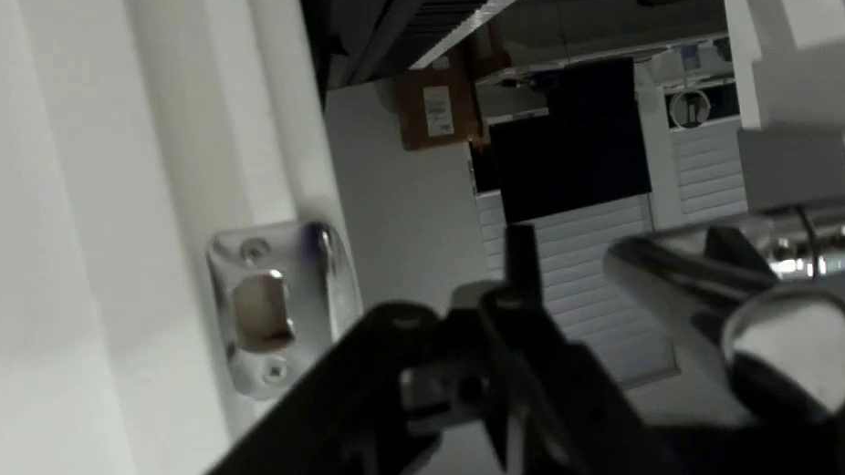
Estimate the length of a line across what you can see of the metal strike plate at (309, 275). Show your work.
True size: about 3.5 cm
Edges: (217, 321), (332, 304)
Apparent size = sqrt((332 - 217)^2 + (321 - 304)^2) = 116 px
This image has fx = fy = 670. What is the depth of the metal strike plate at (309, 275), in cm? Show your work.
Depth = focal length * true size / apparent size = 670 * 3.5 / 116 = 20.2 cm
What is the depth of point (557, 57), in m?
2.886
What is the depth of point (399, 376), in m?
0.105
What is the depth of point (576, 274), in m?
3.526
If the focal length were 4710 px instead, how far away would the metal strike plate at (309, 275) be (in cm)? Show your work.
Depth = focal length * true size / apparent size = 4710 * 3.5 / 116 = 142.1 cm
